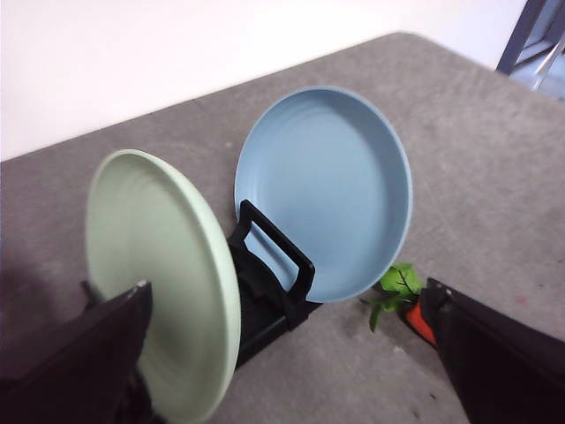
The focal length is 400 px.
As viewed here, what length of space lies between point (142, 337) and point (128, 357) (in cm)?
1.0

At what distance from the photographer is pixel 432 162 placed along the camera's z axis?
0.584 metres

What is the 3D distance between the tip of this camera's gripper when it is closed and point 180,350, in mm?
197

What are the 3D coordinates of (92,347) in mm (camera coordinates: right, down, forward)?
(-39, 27, 81)

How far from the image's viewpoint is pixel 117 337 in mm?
92

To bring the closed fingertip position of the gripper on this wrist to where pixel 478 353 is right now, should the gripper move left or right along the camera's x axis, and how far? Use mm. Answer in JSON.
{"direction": "right", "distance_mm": 42}

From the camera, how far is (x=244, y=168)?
1.431 ft

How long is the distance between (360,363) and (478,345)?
28mm

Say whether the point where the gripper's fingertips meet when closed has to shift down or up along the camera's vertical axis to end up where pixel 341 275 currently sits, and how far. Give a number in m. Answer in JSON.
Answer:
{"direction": "down", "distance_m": 0.031}

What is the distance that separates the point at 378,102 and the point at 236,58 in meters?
0.250

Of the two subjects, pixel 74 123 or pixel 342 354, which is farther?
pixel 74 123

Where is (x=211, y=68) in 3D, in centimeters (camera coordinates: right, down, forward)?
(-12.6, -23.4, 65.3)

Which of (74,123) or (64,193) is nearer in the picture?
(64,193)

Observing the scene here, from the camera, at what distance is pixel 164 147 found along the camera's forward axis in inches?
22.39

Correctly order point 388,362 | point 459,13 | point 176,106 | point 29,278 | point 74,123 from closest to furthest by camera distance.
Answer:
1. point 388,362
2. point 29,278
3. point 74,123
4. point 176,106
5. point 459,13

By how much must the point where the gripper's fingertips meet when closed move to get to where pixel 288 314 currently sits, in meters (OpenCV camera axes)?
(-0.001, 0.070, 0.247)

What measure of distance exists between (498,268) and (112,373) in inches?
18.40

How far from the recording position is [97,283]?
1.094 ft

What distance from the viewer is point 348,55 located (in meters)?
0.795

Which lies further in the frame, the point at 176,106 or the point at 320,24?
the point at 320,24

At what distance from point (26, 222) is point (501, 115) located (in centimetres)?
71.7

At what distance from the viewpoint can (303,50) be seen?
0.761m

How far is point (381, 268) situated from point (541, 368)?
10.63 inches

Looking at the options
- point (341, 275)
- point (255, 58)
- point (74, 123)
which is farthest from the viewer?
point (255, 58)

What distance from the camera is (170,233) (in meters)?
0.285

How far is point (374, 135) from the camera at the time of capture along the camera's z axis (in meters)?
0.344

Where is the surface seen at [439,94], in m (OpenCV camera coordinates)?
(0.267, -0.211, 0.715)
